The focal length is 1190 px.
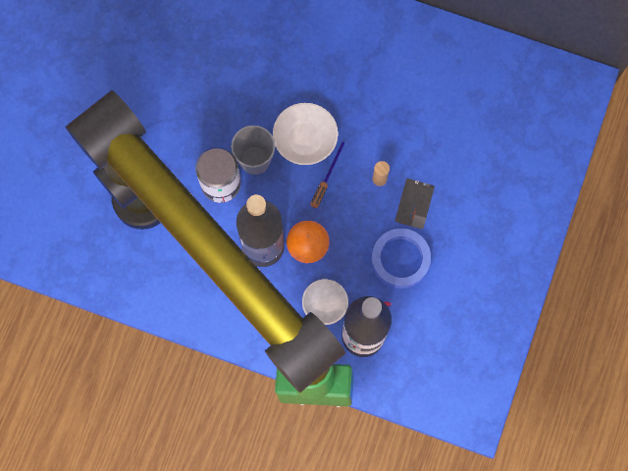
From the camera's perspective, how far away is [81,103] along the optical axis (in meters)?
2.220

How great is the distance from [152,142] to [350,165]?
14.49 inches

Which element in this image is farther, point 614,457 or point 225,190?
point 614,457

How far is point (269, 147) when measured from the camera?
84.95 inches

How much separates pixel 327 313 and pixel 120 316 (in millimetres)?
369

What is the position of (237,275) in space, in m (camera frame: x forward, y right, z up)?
(1.721, -0.110, -0.057)

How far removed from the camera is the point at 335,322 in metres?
2.104

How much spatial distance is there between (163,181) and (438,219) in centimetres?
62.6

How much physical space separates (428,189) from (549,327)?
2.342 ft

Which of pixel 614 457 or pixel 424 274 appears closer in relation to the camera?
pixel 424 274

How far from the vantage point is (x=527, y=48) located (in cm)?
224.9

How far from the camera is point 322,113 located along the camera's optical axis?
7.185ft

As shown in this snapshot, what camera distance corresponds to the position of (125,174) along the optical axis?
174.2 cm

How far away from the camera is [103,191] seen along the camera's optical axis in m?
2.181

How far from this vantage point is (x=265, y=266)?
2146mm

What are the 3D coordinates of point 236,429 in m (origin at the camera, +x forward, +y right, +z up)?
(2.687, -0.173, -0.436)
